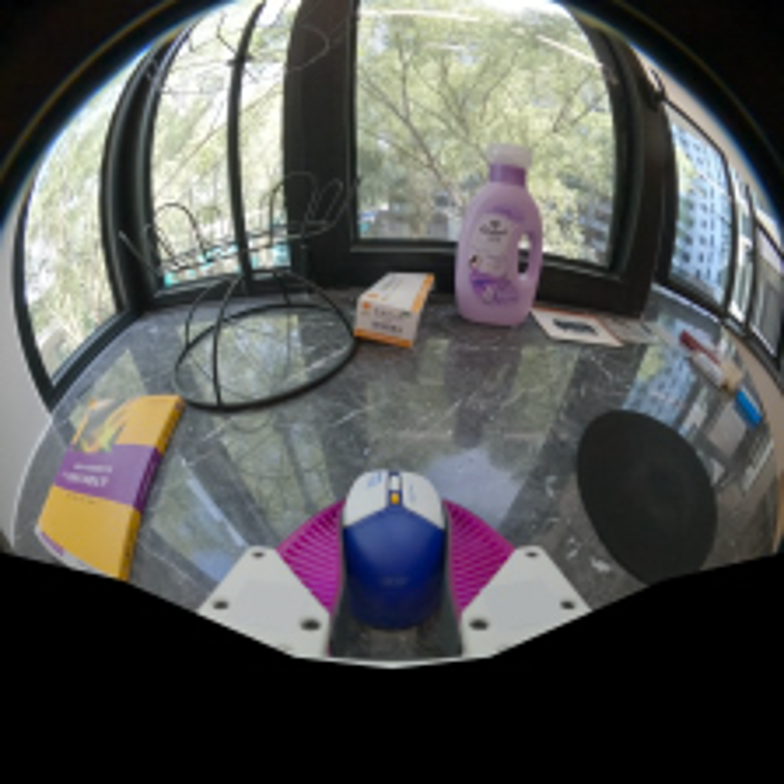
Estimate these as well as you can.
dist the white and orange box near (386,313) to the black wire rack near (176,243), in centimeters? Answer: Just about 53.9 centimetres.
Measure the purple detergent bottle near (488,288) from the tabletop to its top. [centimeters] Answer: It's 25.5 centimetres tall.
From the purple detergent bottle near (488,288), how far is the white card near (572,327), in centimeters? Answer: It comes to 17.7 centimetres.
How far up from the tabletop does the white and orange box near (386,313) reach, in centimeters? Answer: Its top is 5.7 centimetres up.
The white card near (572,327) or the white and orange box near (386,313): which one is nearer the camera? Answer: Closer: the white and orange box
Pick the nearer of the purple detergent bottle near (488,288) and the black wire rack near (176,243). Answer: The closer one is the purple detergent bottle.
